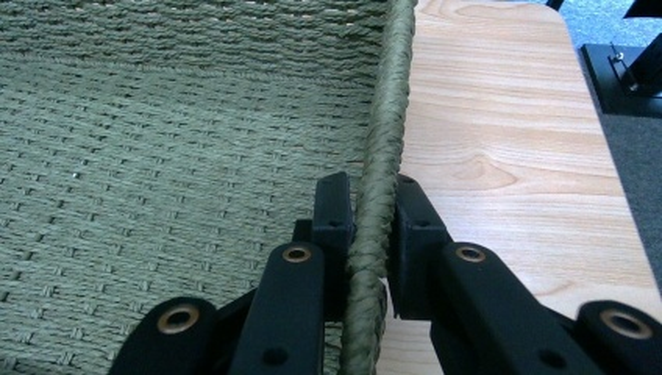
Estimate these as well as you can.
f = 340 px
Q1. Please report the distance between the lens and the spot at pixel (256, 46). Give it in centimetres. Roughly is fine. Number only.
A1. 23

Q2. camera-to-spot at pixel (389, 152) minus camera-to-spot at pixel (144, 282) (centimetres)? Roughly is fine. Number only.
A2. -9

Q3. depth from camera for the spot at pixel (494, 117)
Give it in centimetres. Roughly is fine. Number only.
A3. 23

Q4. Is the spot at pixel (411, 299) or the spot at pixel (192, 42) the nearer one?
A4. spot at pixel (411, 299)

